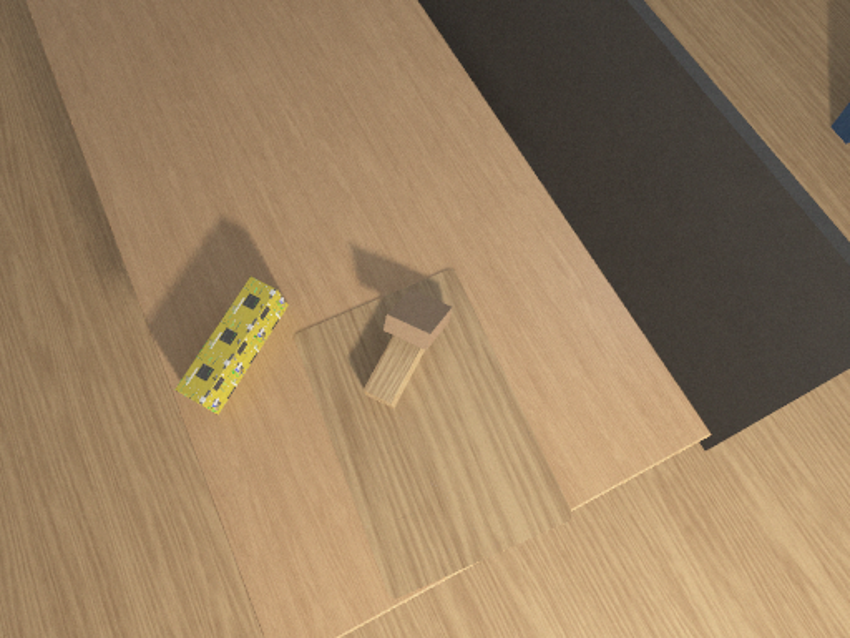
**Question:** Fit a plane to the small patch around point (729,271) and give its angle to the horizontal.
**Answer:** About 90 degrees

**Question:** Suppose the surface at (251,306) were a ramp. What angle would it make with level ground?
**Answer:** About 1 degree

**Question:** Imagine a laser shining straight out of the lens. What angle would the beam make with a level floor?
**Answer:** About 69 degrees

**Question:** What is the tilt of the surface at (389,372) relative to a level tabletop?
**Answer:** About 0 degrees

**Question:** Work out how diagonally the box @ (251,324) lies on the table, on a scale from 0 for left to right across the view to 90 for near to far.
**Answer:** About 61 degrees

